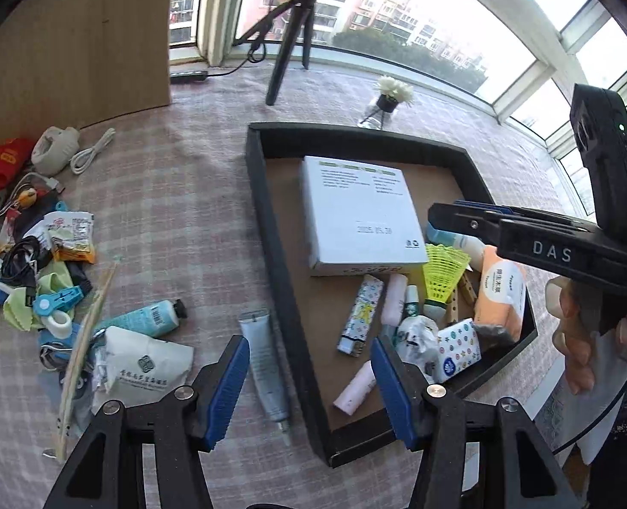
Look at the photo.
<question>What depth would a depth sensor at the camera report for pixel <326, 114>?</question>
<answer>32.0 cm</answer>
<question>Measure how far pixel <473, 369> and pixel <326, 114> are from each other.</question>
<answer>35.4 cm</answer>
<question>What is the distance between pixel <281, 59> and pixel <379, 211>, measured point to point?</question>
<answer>22.8 cm</answer>
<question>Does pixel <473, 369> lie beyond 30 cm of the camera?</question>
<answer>nope</answer>
